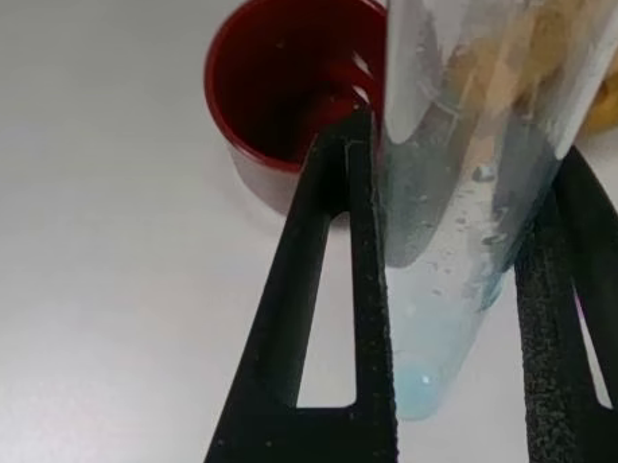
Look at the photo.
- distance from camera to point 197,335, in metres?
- ~0.40 m
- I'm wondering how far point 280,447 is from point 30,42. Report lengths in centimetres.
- ~41 cm
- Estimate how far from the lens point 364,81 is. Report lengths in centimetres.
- ~40 cm
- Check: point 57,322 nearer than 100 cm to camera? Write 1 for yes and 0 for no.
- 1
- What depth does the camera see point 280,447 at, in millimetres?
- ~81 mm
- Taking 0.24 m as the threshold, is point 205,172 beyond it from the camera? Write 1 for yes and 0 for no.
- 1
